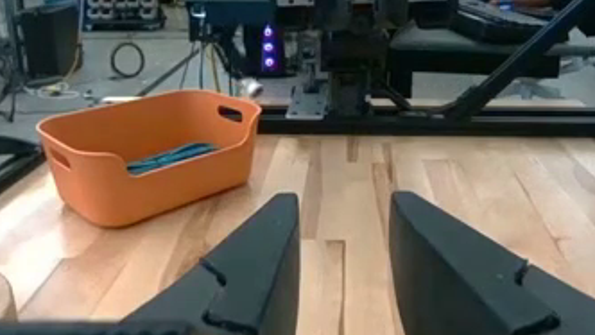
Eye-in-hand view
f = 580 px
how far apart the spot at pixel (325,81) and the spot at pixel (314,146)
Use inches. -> ~6.3 in
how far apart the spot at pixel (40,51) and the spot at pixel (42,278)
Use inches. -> ~153.1 in
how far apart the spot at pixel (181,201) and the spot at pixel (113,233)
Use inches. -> ~2.9 in
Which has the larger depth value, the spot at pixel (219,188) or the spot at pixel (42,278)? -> the spot at pixel (219,188)
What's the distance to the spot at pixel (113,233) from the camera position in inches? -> ~21.6 in
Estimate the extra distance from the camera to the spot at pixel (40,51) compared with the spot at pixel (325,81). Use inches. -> ~121.0 in
